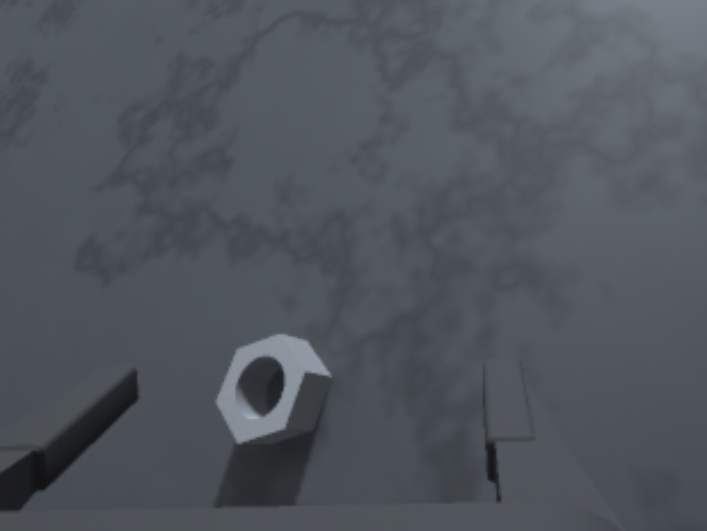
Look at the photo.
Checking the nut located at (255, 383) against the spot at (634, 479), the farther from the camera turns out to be the nut located at (255, 383).
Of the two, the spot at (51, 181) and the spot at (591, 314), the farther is the spot at (51, 181).
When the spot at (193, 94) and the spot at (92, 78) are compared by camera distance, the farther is the spot at (92, 78).
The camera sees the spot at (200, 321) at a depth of 216 millimeters.
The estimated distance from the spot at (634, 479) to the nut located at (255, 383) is 109 millimeters.
